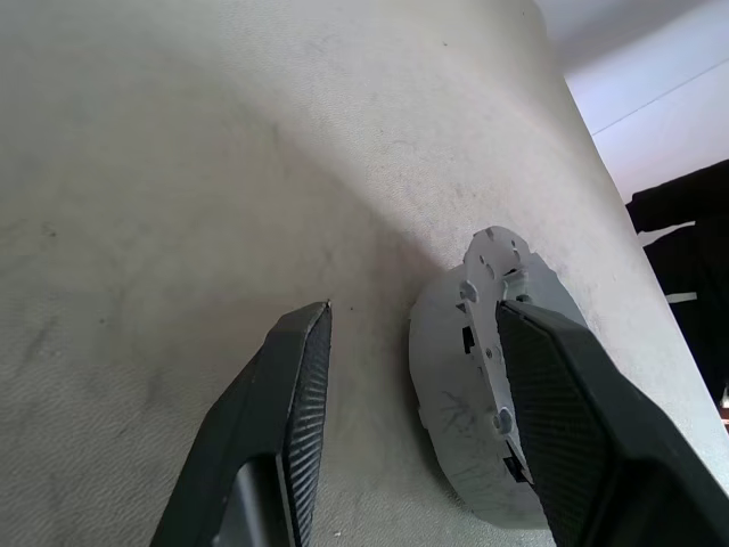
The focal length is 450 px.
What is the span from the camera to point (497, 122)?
328 millimetres

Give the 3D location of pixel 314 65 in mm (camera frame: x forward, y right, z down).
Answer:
(180, -20, -86)

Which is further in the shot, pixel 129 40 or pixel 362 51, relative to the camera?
pixel 362 51

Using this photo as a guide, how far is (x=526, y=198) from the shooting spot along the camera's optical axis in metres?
0.302

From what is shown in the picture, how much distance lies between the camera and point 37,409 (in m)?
0.073

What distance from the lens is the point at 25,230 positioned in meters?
0.082

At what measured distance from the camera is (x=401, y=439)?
0.417 ft

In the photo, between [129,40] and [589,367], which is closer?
[589,367]

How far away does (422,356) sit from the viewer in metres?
0.137

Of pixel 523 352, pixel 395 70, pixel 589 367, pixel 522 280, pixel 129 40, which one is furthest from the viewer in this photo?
pixel 395 70

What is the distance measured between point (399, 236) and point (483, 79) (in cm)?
24.3

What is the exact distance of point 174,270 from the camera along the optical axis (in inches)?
3.93

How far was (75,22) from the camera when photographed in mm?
109

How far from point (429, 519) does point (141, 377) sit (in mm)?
86

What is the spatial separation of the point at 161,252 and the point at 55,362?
0.031 metres

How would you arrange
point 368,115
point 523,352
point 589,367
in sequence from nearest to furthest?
point 589,367 → point 523,352 → point 368,115

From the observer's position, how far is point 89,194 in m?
0.094

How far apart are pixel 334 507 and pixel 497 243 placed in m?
0.101

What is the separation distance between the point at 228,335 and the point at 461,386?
0.207 ft

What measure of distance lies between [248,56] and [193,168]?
2.34 inches

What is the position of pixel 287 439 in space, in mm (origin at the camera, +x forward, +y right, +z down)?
(66, -11, 24)

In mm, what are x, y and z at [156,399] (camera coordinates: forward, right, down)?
(85, -40, 23)
